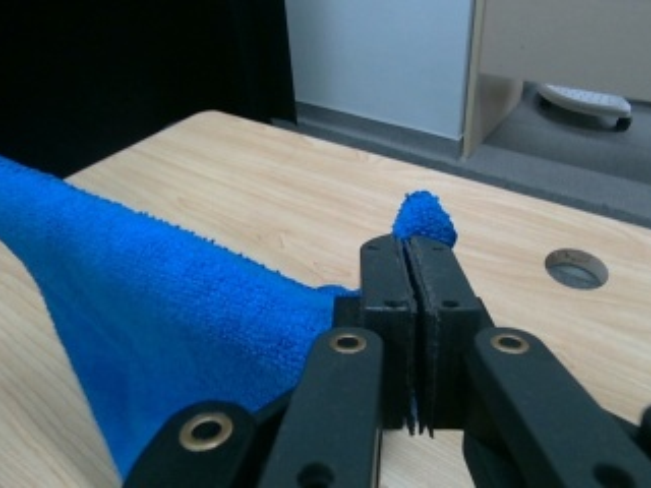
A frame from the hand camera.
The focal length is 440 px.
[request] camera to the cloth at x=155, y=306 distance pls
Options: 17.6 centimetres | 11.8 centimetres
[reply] 11.8 centimetres
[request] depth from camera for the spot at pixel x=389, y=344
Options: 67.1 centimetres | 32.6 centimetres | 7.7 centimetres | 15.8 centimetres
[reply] 7.7 centimetres
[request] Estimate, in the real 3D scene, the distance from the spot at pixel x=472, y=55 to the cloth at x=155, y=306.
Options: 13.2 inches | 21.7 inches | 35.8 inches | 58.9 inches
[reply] 58.9 inches
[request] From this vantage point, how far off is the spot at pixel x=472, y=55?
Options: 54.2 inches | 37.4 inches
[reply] 54.2 inches
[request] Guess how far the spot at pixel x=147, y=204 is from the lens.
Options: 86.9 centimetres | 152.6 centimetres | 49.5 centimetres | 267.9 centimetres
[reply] 49.5 centimetres
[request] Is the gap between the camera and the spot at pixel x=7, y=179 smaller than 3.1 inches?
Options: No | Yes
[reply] No
